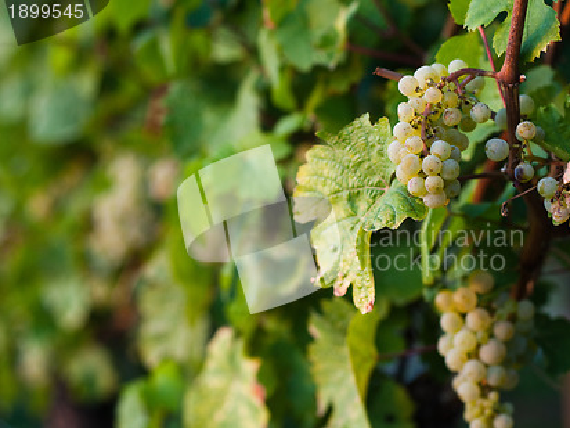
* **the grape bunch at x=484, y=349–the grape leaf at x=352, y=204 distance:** 17 cm
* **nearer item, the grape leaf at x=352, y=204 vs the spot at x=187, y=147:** the grape leaf at x=352, y=204
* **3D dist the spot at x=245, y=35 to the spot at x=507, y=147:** 55 cm
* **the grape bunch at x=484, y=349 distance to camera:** 75 cm
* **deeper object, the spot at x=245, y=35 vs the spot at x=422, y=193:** the spot at x=245, y=35
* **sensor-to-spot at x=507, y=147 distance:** 63 cm
